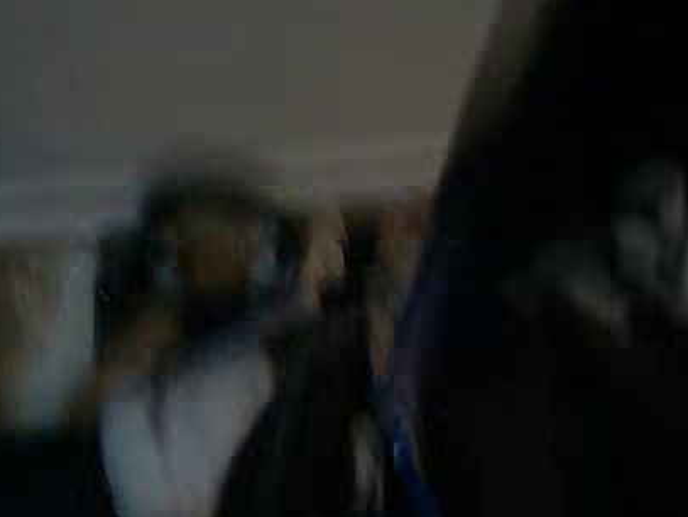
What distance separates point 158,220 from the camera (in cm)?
60.0

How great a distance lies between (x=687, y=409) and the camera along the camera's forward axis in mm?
66

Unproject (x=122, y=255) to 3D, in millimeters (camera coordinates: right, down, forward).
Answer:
(-194, -3, 620)

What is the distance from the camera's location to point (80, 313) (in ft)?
2.042

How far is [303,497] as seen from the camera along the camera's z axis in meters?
0.076

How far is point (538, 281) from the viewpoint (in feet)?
0.290

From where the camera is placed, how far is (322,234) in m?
0.648

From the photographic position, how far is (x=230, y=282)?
628 millimetres

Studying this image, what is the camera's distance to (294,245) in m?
0.643

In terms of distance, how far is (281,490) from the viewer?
0.075 meters
